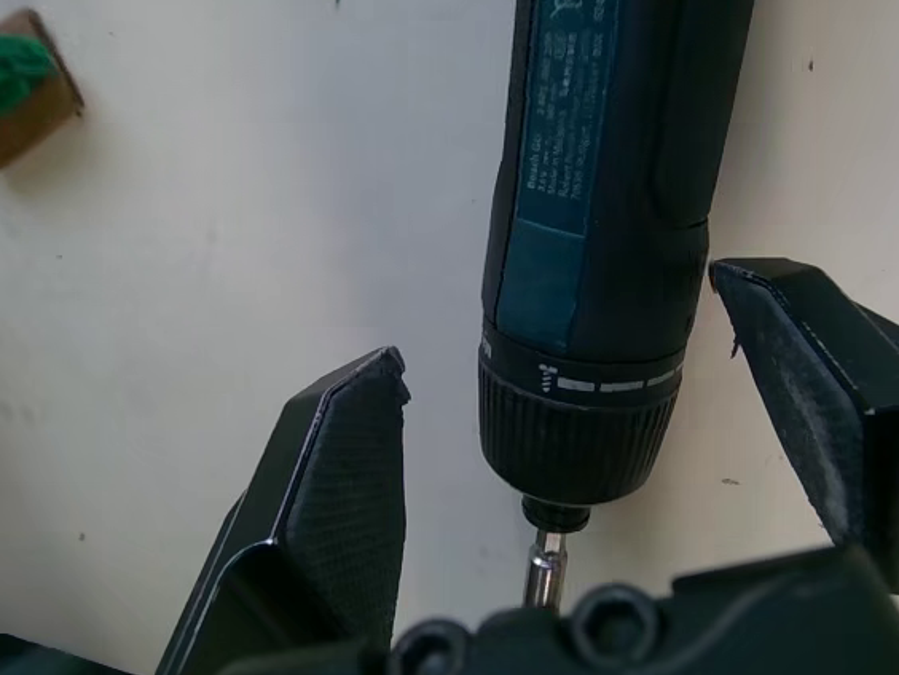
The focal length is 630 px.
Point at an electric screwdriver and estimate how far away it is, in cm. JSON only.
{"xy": [635, 7], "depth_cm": 8.8}
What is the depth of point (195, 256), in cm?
17.4
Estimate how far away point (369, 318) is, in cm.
16.3
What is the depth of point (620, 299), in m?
0.10
